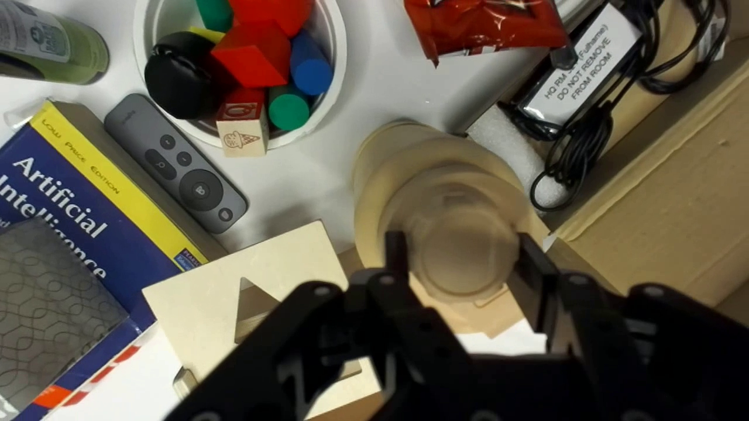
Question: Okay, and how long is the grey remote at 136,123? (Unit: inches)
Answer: 5.6 inches.

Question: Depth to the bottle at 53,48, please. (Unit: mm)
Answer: 300 millimetres.

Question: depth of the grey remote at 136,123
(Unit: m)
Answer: 0.376 metres.

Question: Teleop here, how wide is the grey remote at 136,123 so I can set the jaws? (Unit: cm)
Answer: 4.6 centimetres.

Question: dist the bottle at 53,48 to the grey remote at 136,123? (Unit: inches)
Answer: 3.4 inches.

